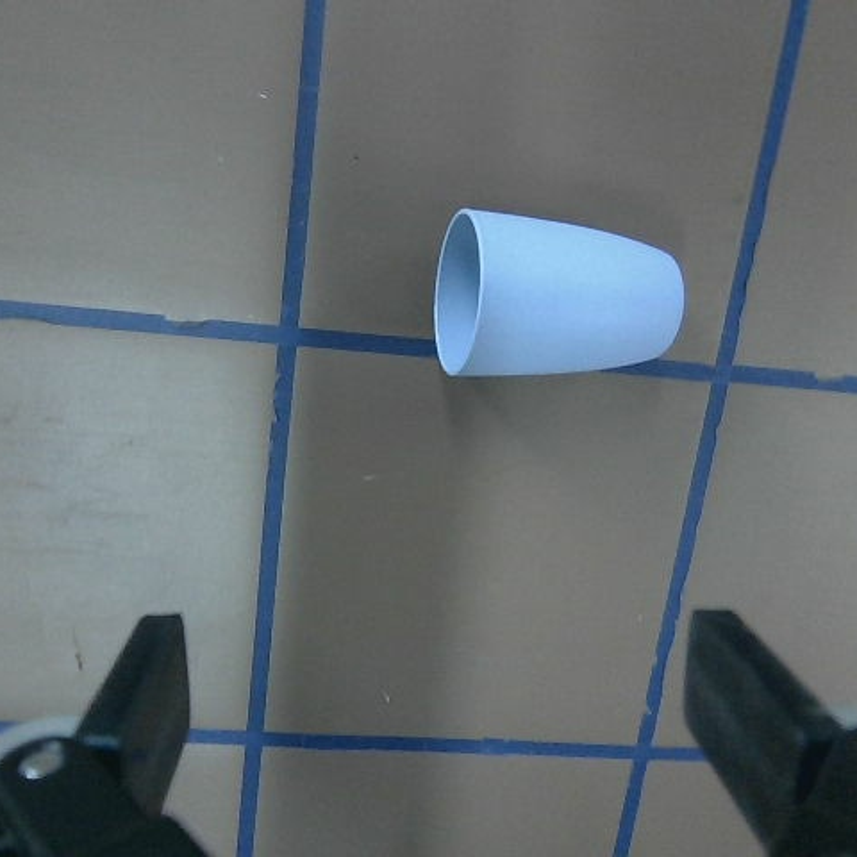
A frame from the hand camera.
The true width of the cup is 6.9 cm.
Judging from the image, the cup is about 11.6 cm long.
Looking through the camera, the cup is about 36.6 cm away.
